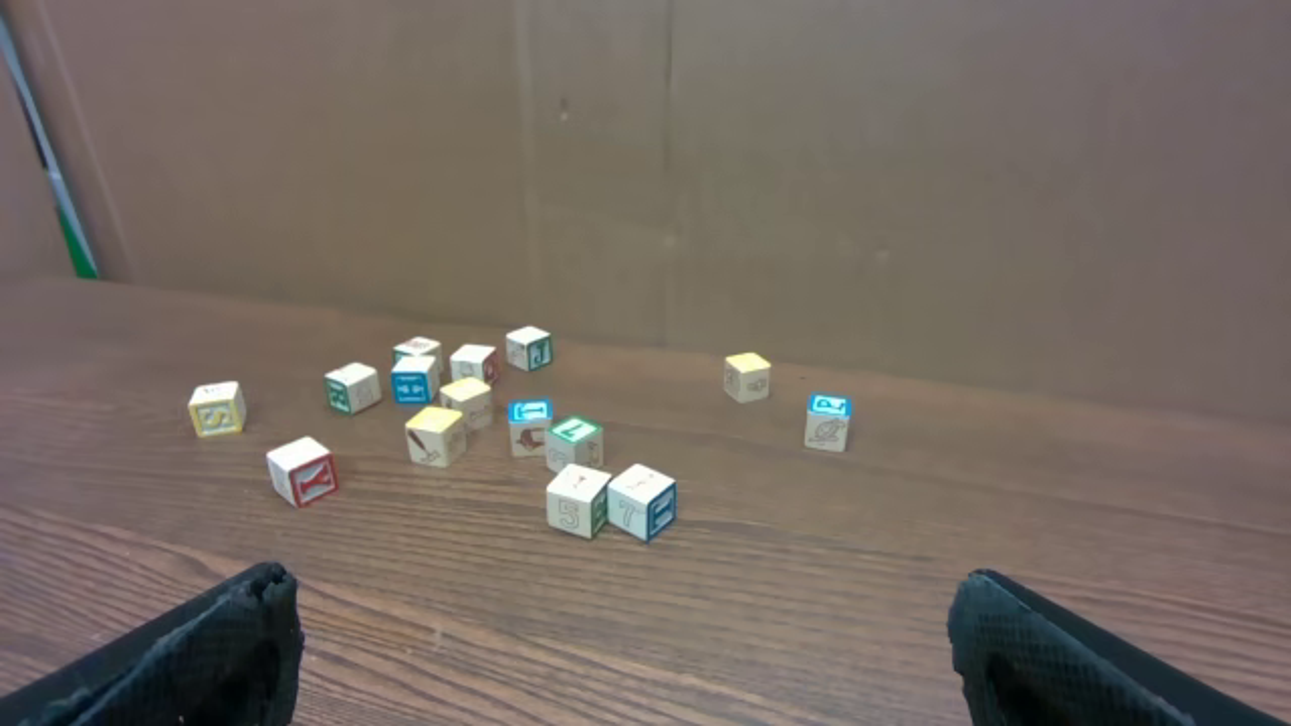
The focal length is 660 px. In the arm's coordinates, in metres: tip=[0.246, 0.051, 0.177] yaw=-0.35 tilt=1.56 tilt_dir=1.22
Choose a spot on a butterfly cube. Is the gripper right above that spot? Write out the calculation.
Butterfly cube: at (303, 464)
Where the gripper would land: below the image
Gap right in the image ≈ -0.215 m
Gap up in the image ≈ 0.276 m
Image right, in the arm's axes = (cos(yaw), sin(yaw)) = (cos(-0.35), sin(-0.35)) = (0.939, -0.343)
Image up, in the arm's axes = (-sin(yaw), cos(yaw)) = (0.343, 0.939)
Move = gap right · image right + gap up · image up = -0.215 · (0.939, -0.343) + 0.276 · (0.343, 0.939) = (-0.107, 0.333) m
New position = tip + move = (0.246, 0.051) + (-0.107, 0.333) = (0.139, 0.384) m
Distance to move = √((-0.107)² + 0.333²) = 0.350 m
Lined up (within 0.02 m)? 0.350 ≥ 0.02, so no
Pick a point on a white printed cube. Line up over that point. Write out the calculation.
White printed cube: at (575, 491)
Where the gripper would land: below the image
Gap right in the image ≈ -0.038 m
Gap up in the image ≈ 0.251 m
Image right, in the arm's axes = (cos(yaw), sin(yaw)) = (cos(-0.35), sin(-0.35)) = (0.939, -0.343)
Image up, in the arm's axes = (-sin(yaw), cos(yaw)) = (0.343, 0.939)
Move = gap right · image right + gap up · image up = -0.038 · (0.939, -0.343) + 0.251 · (0.343, 0.939) = (0.050, 0.249) m
New position = tip + move = (0.246, 0.051) + (0.050, 0.249) = (0.296, 0.300) m
Distance to move = √(0.050² + 0.249²) = 0.254 m
Lined up before the move (within 0.02 m)? 0.254 ≥ 0.02, so no
